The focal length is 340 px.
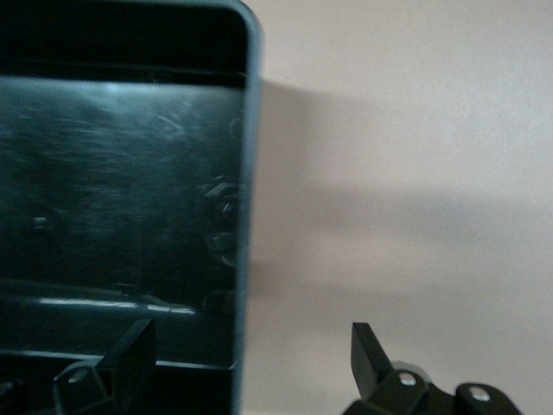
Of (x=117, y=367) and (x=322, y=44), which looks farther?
(x=322, y=44)

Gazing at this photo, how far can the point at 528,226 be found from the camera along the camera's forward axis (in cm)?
23.7

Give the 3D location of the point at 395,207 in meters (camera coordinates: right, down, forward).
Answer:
(0.082, -0.001, 0.235)

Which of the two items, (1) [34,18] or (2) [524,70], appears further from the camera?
(2) [524,70]

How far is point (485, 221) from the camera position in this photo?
0.236 metres

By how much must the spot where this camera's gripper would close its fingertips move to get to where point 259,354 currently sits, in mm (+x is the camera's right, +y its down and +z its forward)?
(-4, 54, 96)

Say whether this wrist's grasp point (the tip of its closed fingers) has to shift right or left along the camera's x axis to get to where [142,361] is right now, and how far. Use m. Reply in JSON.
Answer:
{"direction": "left", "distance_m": 0.045}

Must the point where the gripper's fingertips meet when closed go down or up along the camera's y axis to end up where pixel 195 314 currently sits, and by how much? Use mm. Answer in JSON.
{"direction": "down", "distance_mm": 20}

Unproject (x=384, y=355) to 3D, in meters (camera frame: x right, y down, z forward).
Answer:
(0.038, 0.053, 0.119)

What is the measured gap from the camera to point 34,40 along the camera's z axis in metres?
0.181

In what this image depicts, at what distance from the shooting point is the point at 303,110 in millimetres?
223

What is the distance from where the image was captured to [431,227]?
238 millimetres

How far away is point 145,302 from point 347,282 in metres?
0.153

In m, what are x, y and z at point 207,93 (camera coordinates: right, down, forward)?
(-0.047, -0.076, 0.220)

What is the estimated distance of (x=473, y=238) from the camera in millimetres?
239

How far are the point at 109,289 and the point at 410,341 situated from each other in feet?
0.766

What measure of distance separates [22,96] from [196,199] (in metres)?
0.134

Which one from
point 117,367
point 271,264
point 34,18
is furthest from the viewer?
point 271,264

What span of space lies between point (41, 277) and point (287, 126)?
215 mm

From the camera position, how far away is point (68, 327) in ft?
0.842

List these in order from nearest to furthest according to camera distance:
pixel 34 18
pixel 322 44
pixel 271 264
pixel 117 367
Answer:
1. pixel 117 367
2. pixel 34 18
3. pixel 322 44
4. pixel 271 264

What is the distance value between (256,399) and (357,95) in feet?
0.800

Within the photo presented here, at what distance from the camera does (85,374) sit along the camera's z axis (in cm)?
10.7

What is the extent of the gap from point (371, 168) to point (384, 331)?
0.125 meters

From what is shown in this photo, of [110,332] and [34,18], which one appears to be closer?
[34,18]

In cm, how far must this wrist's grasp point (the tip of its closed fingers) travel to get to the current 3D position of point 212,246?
9.2

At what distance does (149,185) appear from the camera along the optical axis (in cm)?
23.4
